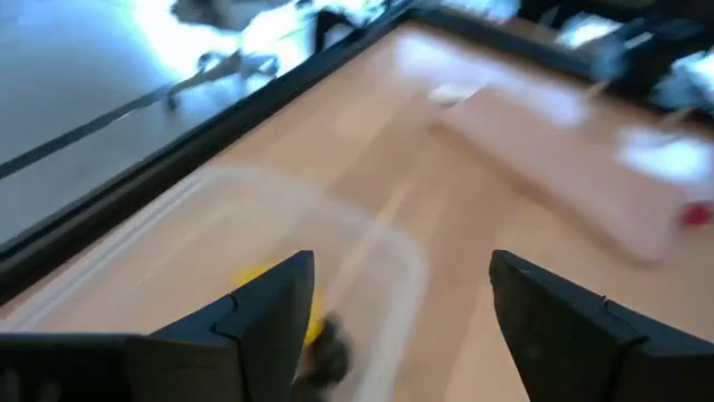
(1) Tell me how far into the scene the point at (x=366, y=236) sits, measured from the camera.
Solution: 27.4cm
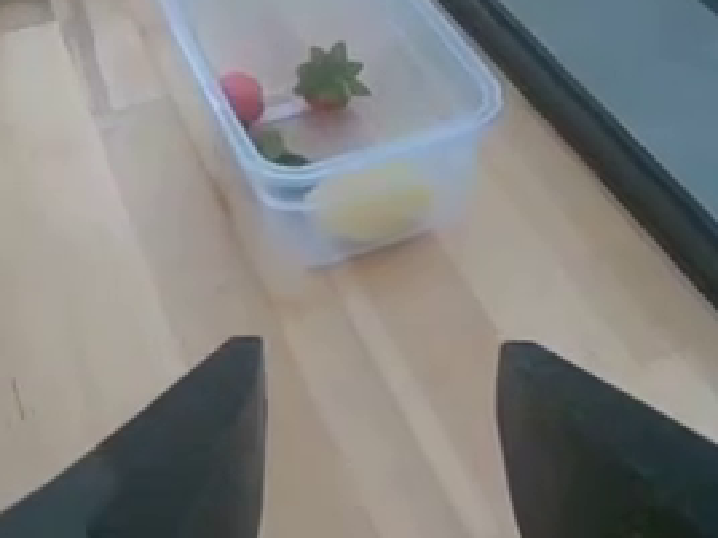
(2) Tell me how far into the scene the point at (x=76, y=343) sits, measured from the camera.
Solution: 40.2cm
